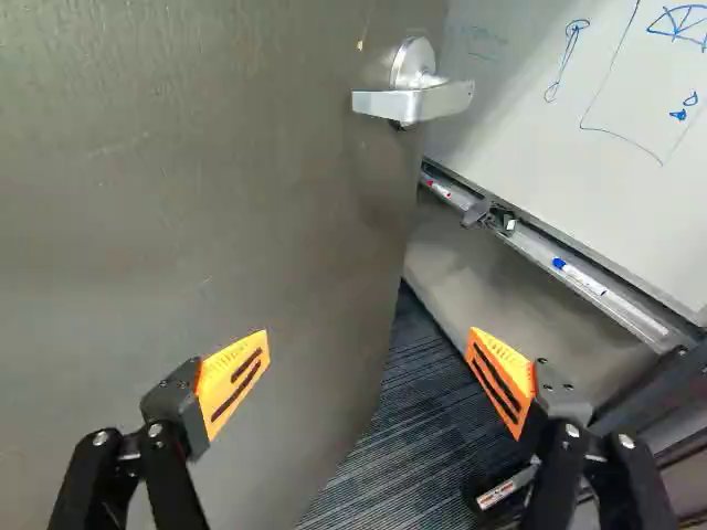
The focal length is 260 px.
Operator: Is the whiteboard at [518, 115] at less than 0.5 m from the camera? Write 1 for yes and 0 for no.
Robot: 0
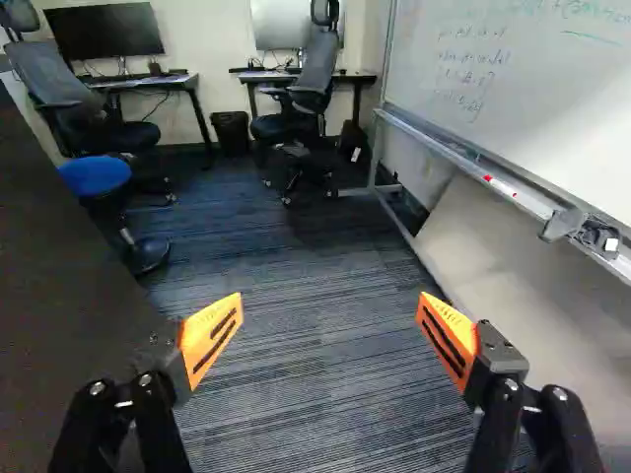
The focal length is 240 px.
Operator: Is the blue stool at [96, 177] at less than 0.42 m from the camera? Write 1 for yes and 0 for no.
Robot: 0
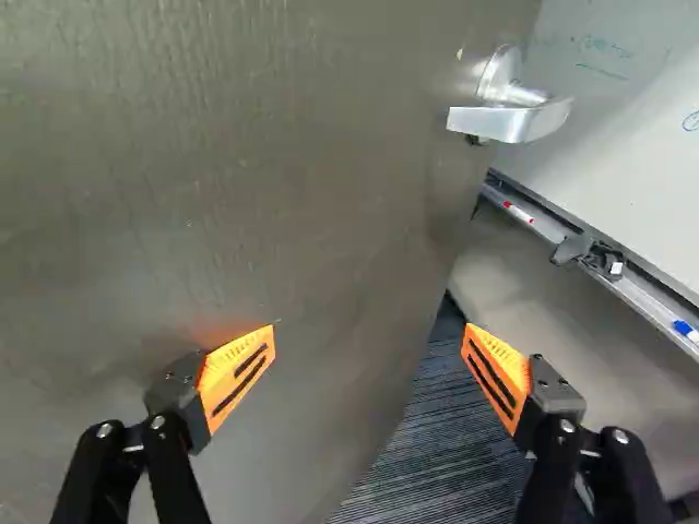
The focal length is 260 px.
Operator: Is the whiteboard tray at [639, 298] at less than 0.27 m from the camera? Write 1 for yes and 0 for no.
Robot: 0
